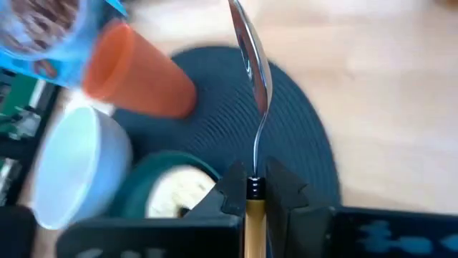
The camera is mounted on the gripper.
Which way should the gripper drift, left or right, to bump into the teal plate seen at x=158, y=162?
left
Is more or less of the teal plate seen at x=158, y=162 found on the photo's right half than on its left half?
less
